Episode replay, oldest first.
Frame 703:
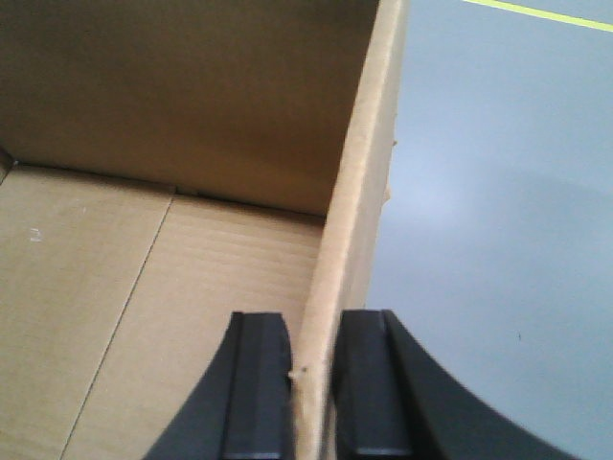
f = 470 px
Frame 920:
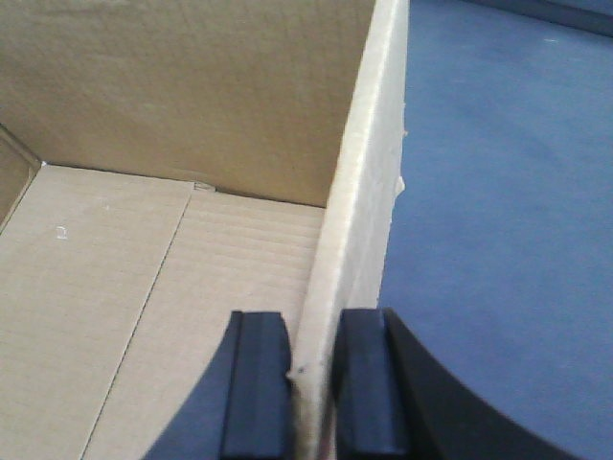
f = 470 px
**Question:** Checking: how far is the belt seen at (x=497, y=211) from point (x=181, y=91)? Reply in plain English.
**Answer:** approx 49.1 centimeters

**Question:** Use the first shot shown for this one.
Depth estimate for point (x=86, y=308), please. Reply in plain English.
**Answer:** It's roughly 31.9 centimeters from the lens.

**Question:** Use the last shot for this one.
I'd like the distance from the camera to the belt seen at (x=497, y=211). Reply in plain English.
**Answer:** The belt seen at (x=497, y=211) sits about 63.6 centimeters away.

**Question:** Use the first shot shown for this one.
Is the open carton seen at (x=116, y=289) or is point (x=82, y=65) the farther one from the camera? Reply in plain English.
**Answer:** Looks like the open carton seen at (x=116, y=289).

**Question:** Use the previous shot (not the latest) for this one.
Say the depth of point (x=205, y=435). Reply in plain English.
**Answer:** Maybe 7.1 centimeters.

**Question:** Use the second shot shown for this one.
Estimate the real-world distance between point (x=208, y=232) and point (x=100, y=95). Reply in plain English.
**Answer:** Close to 11.4 centimeters.

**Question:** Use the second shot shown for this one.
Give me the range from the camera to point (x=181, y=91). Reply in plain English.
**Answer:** Point (x=181, y=91) sits about 27.4 centimeters away.

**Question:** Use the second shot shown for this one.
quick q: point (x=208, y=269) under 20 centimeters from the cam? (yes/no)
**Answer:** no

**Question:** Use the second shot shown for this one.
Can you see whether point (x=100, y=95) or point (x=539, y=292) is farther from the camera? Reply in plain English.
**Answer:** That would be point (x=539, y=292).

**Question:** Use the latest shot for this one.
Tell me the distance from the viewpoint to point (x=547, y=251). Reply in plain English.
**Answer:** I'd say 57.7 centimeters.

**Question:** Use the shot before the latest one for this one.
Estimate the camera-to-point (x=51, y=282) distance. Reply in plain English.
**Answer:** 32.9 centimeters.

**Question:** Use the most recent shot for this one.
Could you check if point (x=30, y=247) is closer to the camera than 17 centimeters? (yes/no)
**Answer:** no

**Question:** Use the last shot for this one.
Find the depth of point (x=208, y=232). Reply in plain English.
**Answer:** 34.4 centimeters or so.

